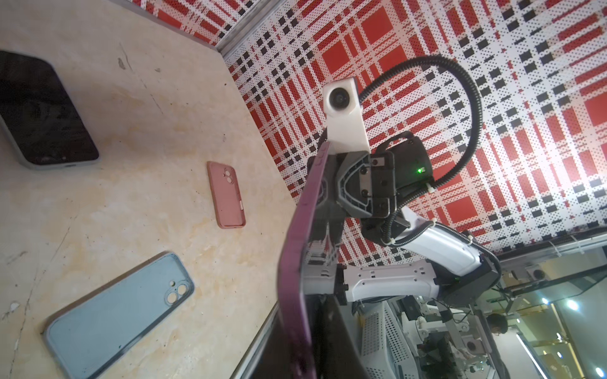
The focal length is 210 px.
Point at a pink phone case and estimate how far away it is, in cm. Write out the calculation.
Position in the image: (222, 174)
Edges: (220, 163), (232, 228)
Apparent size = sqrt((232 - 220)^2 + (228 - 163)^2) = 66 px
Real size ≈ 15.2 cm
Distance from the camera = focal length * real size / apparent size = 210 * 15.2 / 66 = 48.4 cm
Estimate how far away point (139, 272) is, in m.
0.301
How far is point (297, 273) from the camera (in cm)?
6.3
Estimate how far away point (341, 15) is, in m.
0.654
